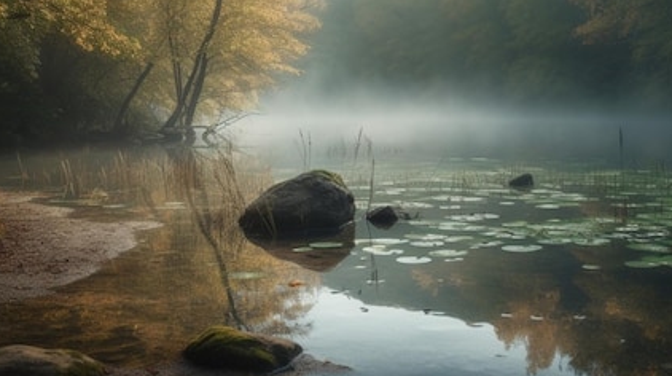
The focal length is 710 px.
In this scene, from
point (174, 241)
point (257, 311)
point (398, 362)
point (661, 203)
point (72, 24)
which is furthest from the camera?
point (72, 24)

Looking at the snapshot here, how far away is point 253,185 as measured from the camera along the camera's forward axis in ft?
57.1

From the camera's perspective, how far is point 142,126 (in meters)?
38.5

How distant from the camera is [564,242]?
34.4 ft

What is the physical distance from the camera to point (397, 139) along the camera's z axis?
3614cm

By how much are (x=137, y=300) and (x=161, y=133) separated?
2709 cm

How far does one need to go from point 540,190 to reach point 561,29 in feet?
131

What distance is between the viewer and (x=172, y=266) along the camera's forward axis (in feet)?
30.8

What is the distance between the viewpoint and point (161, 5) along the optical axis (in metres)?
30.7

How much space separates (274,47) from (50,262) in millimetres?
28249

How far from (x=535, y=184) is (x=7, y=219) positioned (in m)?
11.8

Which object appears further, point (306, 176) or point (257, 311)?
point (306, 176)

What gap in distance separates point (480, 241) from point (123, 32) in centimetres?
2278

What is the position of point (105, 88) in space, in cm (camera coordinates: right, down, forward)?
(-1072, -465, 3362)

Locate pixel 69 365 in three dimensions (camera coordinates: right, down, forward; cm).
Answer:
(-199, 133, 545)

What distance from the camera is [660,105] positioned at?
4668cm

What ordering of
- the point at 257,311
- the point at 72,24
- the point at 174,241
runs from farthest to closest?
the point at 72,24 → the point at 174,241 → the point at 257,311

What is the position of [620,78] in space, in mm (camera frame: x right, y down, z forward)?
(20621, -7910, 50826)

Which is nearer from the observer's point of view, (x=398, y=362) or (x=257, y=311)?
(x=398, y=362)

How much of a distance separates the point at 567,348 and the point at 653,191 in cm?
1038

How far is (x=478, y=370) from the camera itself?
5.95 metres

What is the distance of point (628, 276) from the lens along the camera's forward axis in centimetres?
861

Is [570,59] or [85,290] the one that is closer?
[85,290]
